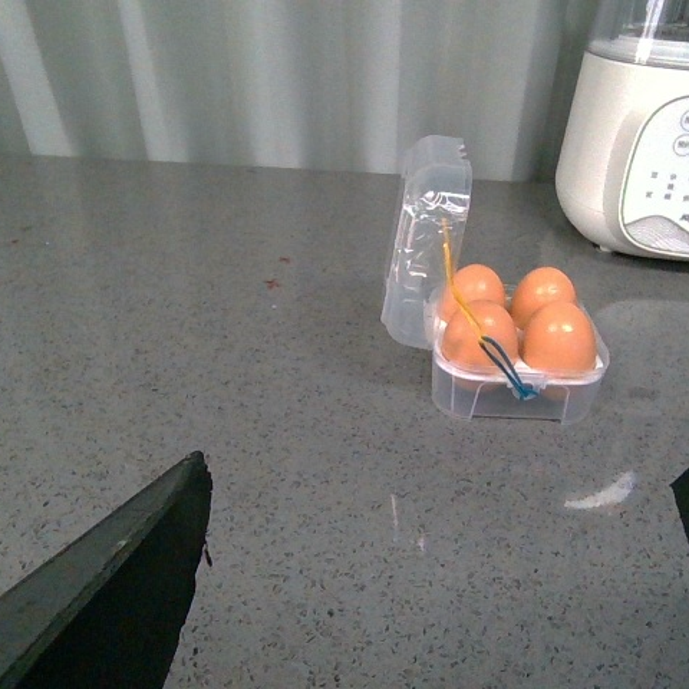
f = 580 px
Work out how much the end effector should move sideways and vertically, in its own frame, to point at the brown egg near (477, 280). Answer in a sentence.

The gripper should go 4.3 cm right and 6.6 cm down.

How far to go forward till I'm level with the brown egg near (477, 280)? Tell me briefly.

24.4 cm ahead.

